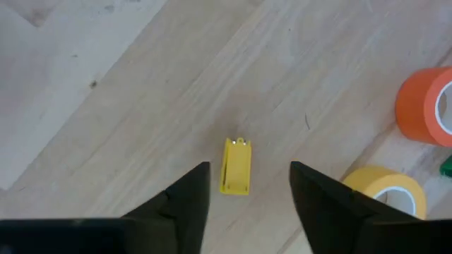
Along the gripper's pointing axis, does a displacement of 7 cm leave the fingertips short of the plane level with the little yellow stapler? No.
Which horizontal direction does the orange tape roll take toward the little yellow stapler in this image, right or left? left
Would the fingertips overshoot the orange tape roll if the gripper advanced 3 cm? No.
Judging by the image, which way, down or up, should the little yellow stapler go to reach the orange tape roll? up
